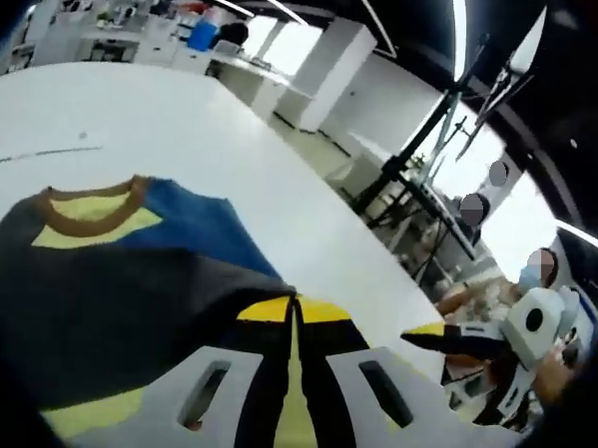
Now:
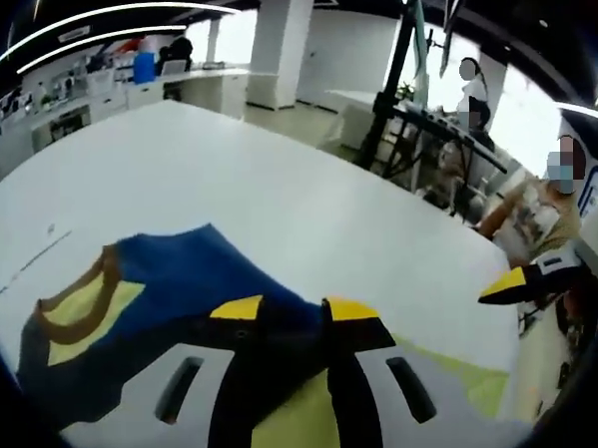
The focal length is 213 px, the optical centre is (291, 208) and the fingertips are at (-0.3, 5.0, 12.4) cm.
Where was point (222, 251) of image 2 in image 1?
[235, 225]
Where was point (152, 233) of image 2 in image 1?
[181, 185]
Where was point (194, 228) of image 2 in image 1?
[215, 197]
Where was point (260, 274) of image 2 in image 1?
[262, 257]
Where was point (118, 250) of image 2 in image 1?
[147, 184]
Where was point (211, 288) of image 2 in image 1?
[218, 245]
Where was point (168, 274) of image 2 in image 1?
[185, 220]
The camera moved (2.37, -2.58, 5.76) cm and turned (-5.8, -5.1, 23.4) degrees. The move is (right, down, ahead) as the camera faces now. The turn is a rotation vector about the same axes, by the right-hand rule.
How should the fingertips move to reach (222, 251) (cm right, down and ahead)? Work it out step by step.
Match in image 1: (235, 225)
Lens distortion: small
With the camera's turn undone = (235, 225) rotated by (5.8, 5.1, -23.4) degrees = (261, 220)
Shift in x = 261 - 222 = 39 px
Pixels from centre = 261 - 291 = -30 px
Depth = (focal length * move right - pixels from centre * move ahead) / shift = (213 * 2.37 - (-30) * 5.76) / 39 = (504.81 - (-172.8)) / 39 = 677.61 / 39 = 17.4 cm
Right of the camera ≈ -6.0 cm
Down from the camera ≈ 3.7 cm
From the fingertips = (right, down, depth) - fingertips = (-6.0, 3.7, 17.4) - (-0.3, 5.0, 12.4) = (-5.7, -1.3, 5.0) cm
Would closing now pinch that exact spot? no
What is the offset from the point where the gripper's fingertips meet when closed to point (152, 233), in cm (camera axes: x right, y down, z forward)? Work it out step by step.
Match in image 1: (181, 185)
Lens distortion: too large to triangulate
Estimated depth ≈ 18.8 cm
Right of the camera ≈ -14.7 cm
Down from the camera ≈ 2.6 cm
From the fingertips = (right, down, depth) - fingertips = (-14.7, 2.6, 18.8) - (-0.3, 5.0, 12.4) = (-14.4, -2.4, 6.4) cm
Would closing now pinch that exact spot? no
